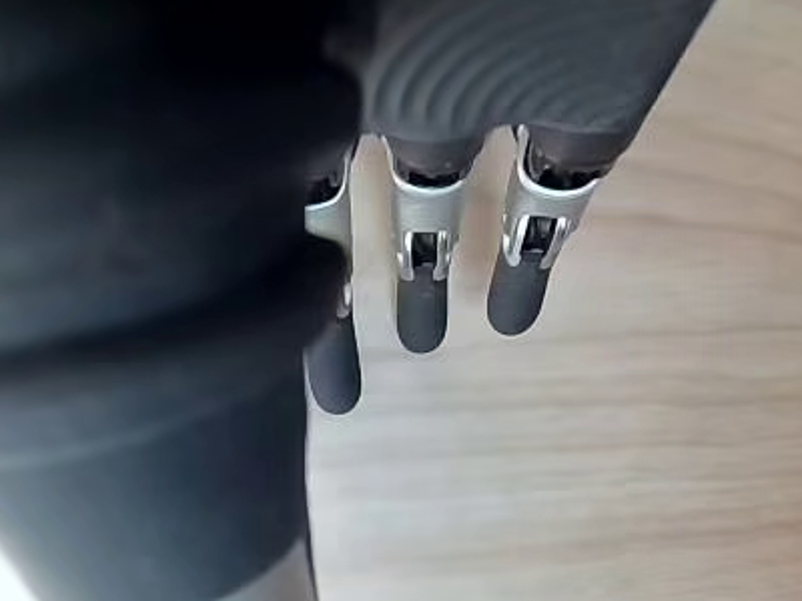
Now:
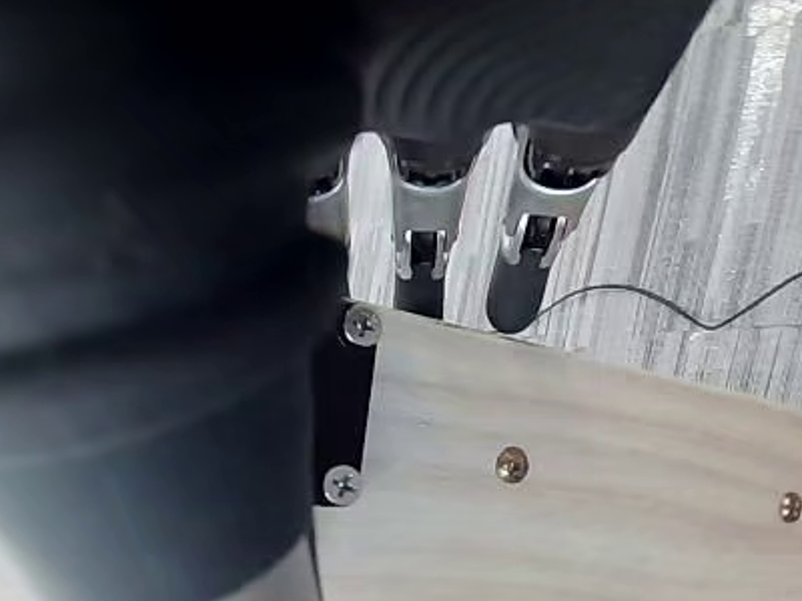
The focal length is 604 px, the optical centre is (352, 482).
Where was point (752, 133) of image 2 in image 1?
out of view
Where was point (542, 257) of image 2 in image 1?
on the gripper
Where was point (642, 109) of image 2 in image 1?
on the gripper
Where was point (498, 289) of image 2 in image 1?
on the gripper
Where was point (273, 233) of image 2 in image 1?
on the gripper
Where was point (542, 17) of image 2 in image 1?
on the gripper
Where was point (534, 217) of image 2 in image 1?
on the gripper
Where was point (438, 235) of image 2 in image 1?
on the gripper
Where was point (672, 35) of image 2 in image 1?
on the gripper
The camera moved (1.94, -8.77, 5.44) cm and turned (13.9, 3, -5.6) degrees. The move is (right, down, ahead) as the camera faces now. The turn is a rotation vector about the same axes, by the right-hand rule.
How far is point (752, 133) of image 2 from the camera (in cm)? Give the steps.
Match in image 1: out of view, so can't triangulate
Depth ≈ 86.1 cm
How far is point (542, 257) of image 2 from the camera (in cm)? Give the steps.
Match in image 1: it moves with the camera, so can't triangulate
Depth ≈ 18.4 cm
